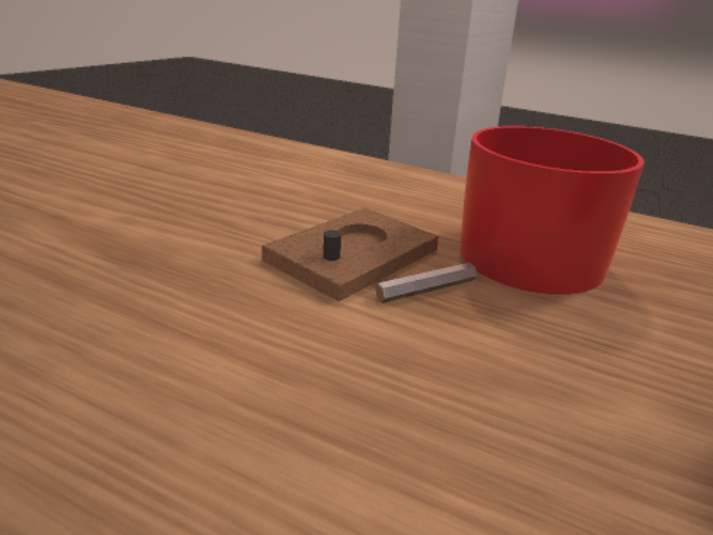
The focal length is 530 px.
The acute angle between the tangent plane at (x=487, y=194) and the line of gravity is 1 deg.
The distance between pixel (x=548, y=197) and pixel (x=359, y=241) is 0.10 m.
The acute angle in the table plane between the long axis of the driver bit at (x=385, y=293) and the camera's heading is 61 deg.
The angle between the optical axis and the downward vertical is 62 deg.
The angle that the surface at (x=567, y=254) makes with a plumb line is 3 deg.
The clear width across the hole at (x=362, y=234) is 0.03 m.
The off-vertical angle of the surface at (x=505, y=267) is 4 deg.
